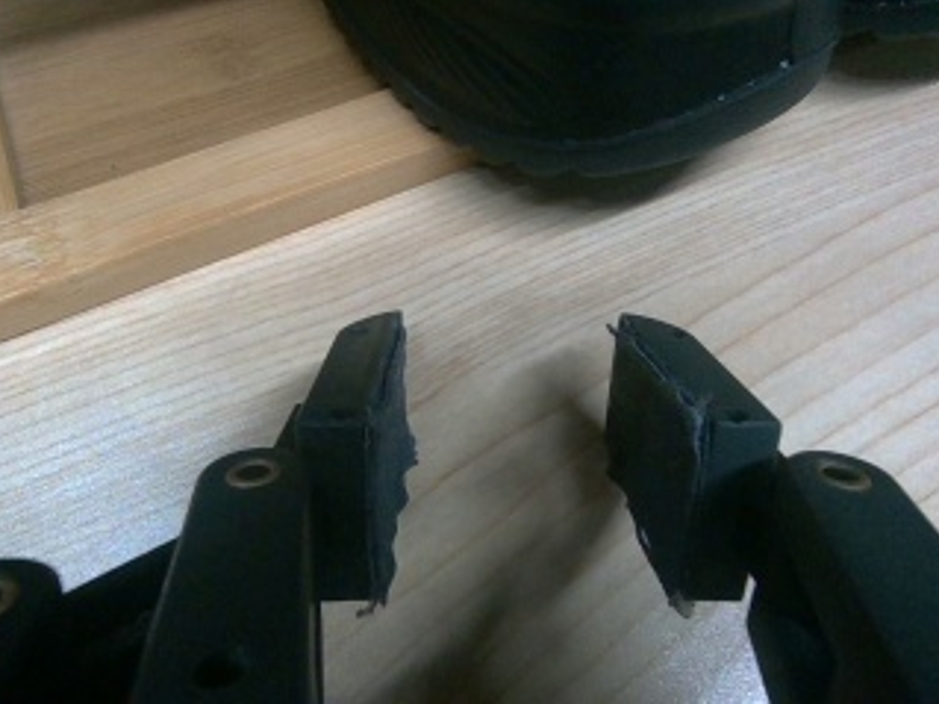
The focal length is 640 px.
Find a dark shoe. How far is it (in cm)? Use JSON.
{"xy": [596, 86], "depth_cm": 10.1}
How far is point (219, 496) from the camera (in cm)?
6.6
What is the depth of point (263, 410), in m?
0.112
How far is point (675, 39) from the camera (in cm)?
9.6
